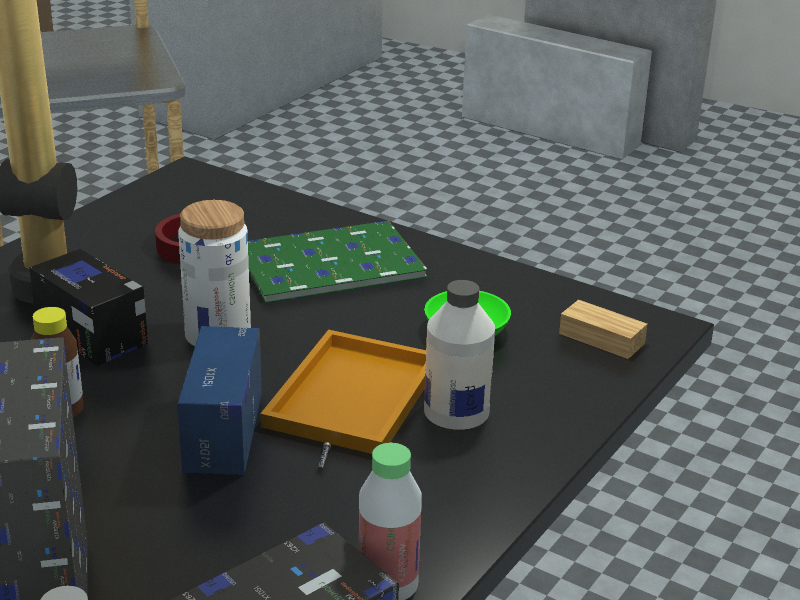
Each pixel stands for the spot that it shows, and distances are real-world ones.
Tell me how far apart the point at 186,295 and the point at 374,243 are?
0.301 m

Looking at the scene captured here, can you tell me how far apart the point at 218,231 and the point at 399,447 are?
0.385 m

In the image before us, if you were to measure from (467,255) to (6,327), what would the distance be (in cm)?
53.6

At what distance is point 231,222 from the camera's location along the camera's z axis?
1.350 meters

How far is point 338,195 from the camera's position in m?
3.364

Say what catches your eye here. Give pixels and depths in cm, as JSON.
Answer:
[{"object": "bottle", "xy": [459, 360], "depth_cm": 126.7}, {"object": "tray", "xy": [349, 392], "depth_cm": 135.2}]

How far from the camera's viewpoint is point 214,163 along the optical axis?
3.513 m

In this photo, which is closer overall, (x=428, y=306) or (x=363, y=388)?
(x=363, y=388)

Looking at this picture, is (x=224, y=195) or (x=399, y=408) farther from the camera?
(x=224, y=195)

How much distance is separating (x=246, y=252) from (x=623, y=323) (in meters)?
0.405

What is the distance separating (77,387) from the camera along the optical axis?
1.301 m

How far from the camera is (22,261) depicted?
1.506 metres

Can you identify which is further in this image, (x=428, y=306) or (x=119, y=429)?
(x=428, y=306)

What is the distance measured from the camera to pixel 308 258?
1580 millimetres

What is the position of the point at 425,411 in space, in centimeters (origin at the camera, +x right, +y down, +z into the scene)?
(2.5, 10.9, 132.4)

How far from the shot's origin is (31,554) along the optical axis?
0.951 metres

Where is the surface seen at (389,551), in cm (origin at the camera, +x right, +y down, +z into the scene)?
(-0.8, 19.8, 106.7)

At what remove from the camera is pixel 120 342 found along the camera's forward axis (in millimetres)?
1398
